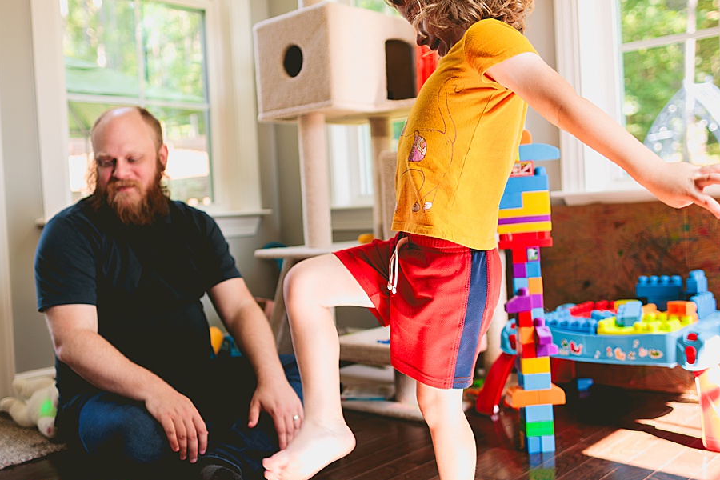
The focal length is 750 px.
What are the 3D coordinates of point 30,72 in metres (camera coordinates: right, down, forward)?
(-1.19, -0.61, 2.72)

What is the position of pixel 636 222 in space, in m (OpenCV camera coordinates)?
(0.87, -0.06, 2.34)

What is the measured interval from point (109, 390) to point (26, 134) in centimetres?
141

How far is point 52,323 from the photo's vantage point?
1.72 meters

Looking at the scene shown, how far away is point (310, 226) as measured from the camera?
8.61 ft

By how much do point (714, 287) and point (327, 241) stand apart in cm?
124

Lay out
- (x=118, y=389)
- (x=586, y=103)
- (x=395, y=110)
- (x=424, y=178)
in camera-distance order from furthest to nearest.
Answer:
(x=395, y=110) > (x=118, y=389) > (x=424, y=178) > (x=586, y=103)

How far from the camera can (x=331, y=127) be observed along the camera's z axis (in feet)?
11.3

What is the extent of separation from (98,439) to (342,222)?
183 cm

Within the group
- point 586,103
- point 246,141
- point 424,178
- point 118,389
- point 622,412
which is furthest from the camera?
point 246,141

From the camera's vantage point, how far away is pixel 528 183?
1.83m

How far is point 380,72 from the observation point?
2531 millimetres

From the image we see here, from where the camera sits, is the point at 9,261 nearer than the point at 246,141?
Yes

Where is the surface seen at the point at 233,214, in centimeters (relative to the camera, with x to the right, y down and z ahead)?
(-56, -11, 332)

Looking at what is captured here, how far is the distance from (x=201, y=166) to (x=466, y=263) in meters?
2.28

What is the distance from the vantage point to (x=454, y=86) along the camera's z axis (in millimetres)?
1217

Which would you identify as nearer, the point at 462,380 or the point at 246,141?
the point at 462,380

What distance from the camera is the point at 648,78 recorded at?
249cm

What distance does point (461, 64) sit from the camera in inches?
47.4

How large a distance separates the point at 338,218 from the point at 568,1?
1.36m

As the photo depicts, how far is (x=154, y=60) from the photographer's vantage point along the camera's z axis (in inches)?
124

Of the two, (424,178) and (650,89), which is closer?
(424,178)

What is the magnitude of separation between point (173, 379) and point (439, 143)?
98 cm
